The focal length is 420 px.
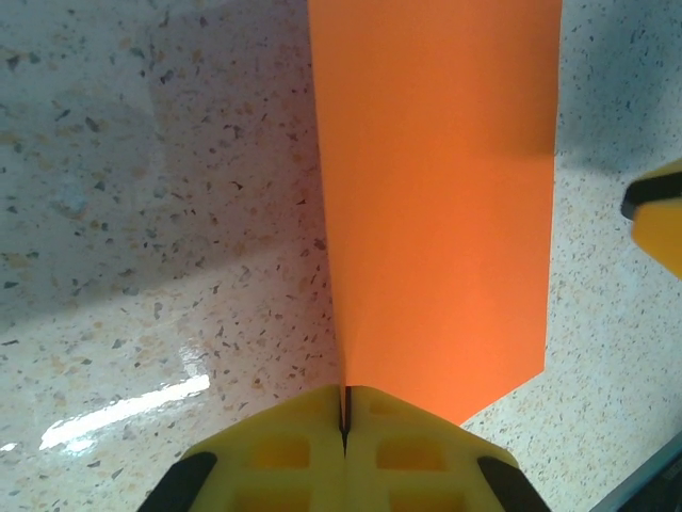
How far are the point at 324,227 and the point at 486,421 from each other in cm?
14.7

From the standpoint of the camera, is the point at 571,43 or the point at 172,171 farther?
the point at 571,43

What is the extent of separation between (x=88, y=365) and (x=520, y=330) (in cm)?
18.9

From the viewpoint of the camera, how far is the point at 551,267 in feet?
0.702

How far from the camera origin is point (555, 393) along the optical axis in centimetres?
24.6

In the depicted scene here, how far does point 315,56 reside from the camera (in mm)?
126

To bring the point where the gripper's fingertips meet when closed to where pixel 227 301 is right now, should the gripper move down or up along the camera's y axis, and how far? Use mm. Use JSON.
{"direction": "up", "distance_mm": 20}

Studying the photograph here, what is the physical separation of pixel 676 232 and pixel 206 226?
0.155 m

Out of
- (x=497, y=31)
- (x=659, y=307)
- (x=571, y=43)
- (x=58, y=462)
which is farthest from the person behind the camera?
(x=659, y=307)

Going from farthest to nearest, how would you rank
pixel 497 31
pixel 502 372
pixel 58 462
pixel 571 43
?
1. pixel 502 372
2. pixel 571 43
3. pixel 497 31
4. pixel 58 462

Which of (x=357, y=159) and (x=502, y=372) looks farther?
(x=502, y=372)

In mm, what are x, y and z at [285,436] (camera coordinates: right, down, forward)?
(-9, 31, 70)

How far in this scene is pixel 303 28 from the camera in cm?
12.2

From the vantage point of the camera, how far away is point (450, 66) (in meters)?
0.152

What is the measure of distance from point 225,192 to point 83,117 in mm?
39

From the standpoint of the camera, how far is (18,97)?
3.69 inches

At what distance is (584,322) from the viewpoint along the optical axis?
24.4 centimetres

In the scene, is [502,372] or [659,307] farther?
[659,307]

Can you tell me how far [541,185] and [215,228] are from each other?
152 millimetres

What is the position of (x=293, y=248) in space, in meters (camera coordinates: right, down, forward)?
(-0.016, -0.002, 0.137)

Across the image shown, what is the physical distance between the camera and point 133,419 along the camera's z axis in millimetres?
123

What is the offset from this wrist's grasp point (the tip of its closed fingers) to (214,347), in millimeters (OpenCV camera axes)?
(-41, -5, 38)

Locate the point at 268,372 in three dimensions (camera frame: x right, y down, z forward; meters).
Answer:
(-0.025, 0.040, 0.143)

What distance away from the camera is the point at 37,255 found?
0.335ft

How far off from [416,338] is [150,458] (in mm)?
104

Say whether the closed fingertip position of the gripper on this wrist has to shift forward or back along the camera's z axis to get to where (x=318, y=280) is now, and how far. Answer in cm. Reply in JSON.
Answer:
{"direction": "forward", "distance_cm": 5.2}

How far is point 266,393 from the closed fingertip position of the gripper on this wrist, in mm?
60
